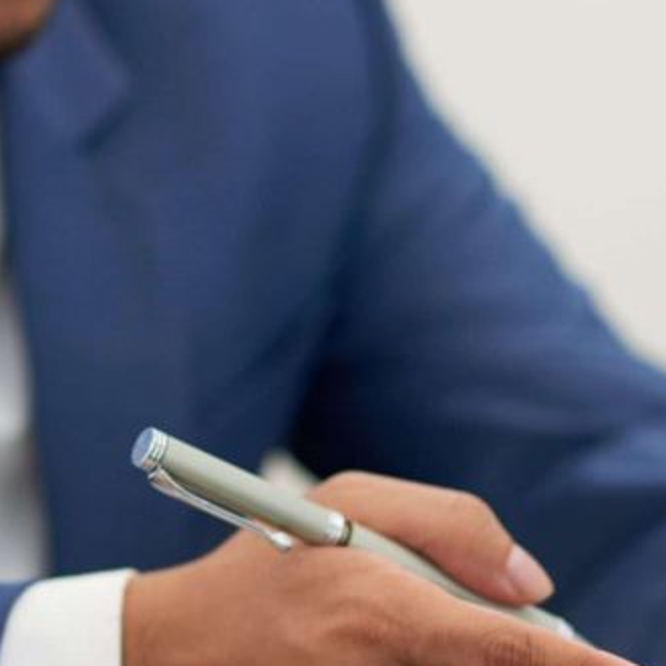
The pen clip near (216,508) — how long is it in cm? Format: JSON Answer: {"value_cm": 4}
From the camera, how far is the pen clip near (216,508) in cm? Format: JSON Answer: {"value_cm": 83}
